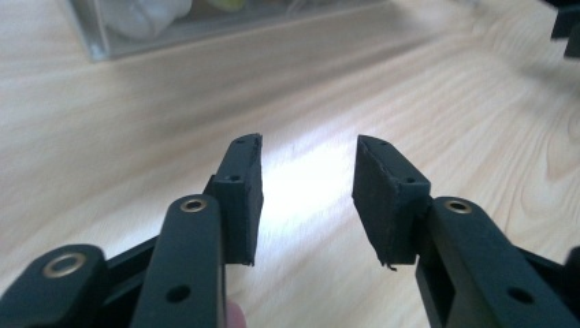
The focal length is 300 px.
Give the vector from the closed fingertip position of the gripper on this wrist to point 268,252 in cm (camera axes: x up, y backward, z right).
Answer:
(-4.2, -1.9, -1.4)

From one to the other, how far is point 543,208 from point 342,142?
0.127 metres

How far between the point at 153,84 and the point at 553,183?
0.252m

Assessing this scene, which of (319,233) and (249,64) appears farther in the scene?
(249,64)

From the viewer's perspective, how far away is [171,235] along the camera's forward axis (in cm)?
6.3

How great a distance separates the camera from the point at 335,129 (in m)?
0.173

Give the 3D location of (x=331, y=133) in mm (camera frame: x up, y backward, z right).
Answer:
(18, -171, 24)

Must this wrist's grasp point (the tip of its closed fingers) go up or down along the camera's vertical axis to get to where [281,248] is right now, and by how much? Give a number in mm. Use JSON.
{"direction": "down", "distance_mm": 41}

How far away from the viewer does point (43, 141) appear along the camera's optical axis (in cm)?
13.1

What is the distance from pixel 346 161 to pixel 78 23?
154 millimetres

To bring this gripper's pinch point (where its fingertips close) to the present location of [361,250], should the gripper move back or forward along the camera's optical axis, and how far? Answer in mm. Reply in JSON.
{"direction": "forward", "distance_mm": 28}

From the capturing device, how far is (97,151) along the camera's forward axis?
0.134 m

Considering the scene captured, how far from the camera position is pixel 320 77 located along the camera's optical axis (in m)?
0.196

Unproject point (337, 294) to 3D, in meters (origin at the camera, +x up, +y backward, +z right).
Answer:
(-0.054, -0.123, 0.020)

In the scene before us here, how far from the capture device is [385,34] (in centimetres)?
24.3

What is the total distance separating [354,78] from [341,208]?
0.101m

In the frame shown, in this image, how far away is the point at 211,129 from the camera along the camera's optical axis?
15.4cm

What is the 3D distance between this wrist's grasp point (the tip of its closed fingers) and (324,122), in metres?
0.072

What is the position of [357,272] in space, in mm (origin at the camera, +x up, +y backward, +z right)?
(-48, -130, 30)

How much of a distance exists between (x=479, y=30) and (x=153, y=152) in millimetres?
313

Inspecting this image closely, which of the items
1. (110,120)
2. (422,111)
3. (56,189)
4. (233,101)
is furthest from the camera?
(422,111)

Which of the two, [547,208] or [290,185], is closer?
[290,185]

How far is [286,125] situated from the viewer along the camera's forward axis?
0.547 ft

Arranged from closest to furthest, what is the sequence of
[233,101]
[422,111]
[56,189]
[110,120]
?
[56,189], [110,120], [233,101], [422,111]

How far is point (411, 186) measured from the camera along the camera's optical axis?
7.4 centimetres

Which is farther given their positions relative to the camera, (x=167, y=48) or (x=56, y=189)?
(x=167, y=48)

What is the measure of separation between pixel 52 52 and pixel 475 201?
24.7cm
